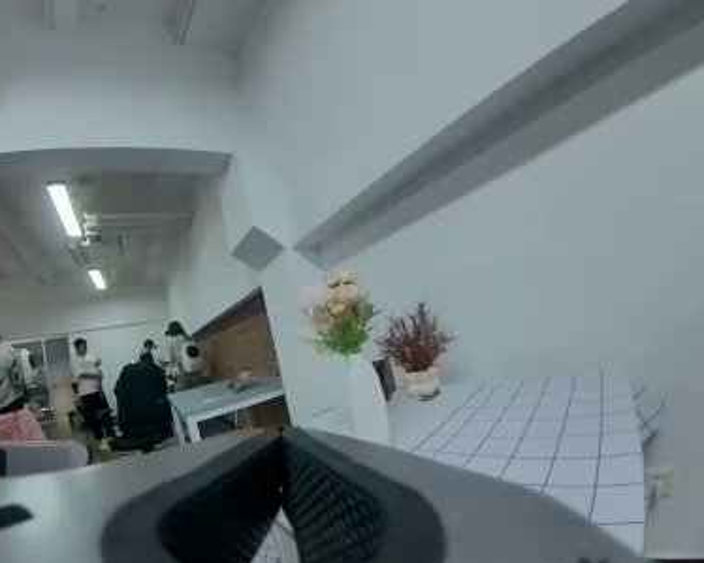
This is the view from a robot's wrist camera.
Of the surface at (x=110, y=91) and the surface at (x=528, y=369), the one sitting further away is the surface at (x=110, y=91).
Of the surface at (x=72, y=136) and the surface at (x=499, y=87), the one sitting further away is the surface at (x=72, y=136).
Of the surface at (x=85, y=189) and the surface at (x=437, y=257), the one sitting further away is the surface at (x=85, y=189).
